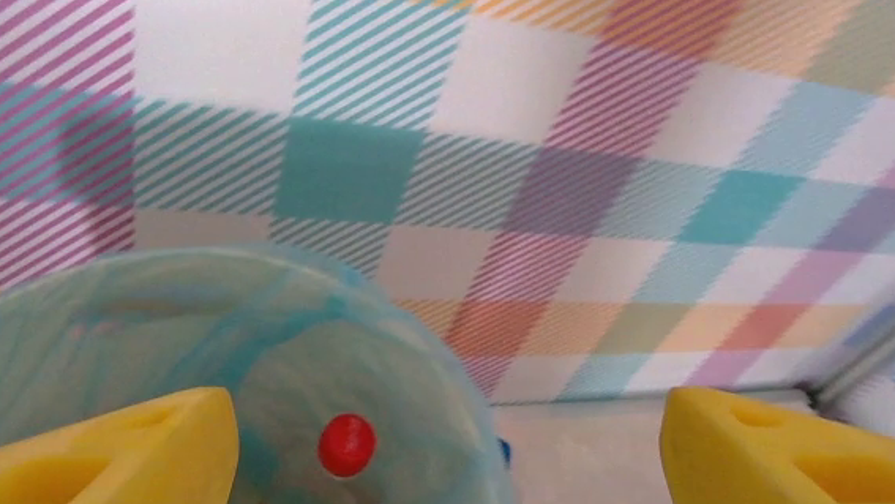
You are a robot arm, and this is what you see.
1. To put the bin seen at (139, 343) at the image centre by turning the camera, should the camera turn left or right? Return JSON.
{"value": "left"}
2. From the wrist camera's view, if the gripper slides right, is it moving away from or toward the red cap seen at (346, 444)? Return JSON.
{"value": "away from"}
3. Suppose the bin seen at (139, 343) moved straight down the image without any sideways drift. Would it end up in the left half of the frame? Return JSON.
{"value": "yes"}
